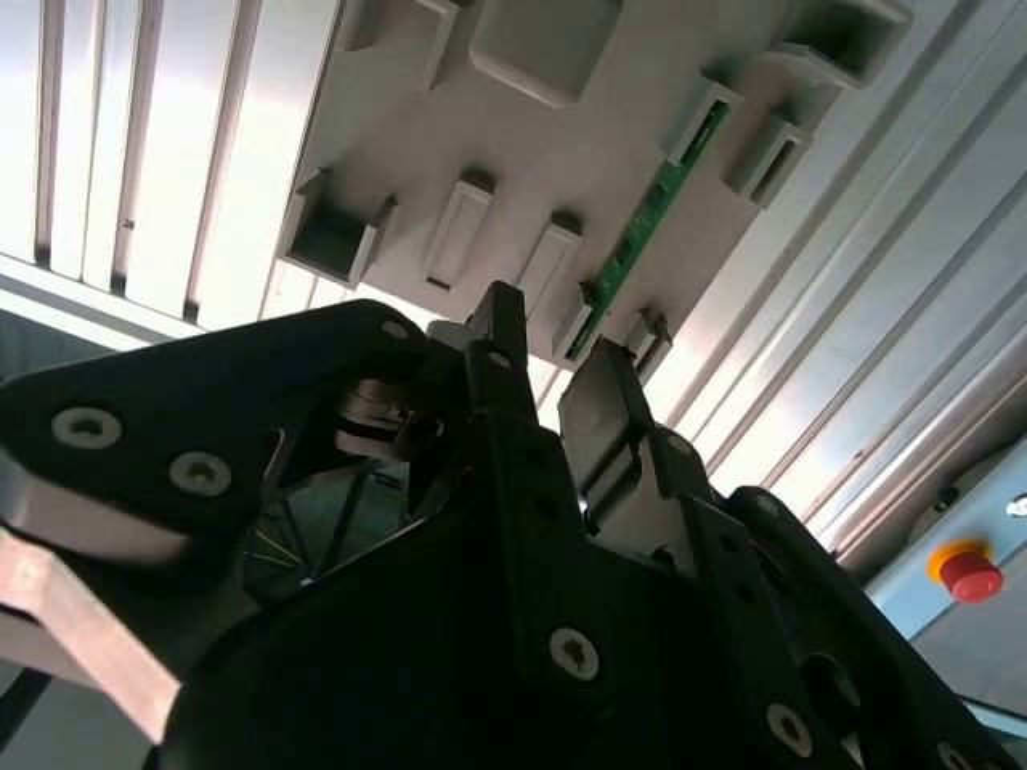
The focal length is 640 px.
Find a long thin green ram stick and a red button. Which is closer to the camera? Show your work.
Long thin green ram stick: at (668, 183), depth ~ 28.4 cm
Red button: at (971, 578), depth ~ 35.6 cm
Depths: 28.4 < 35.6
Closer to the camera: long thin green ram stick
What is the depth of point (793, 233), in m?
0.316
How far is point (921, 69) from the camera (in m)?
0.275
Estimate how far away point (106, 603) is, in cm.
6.4
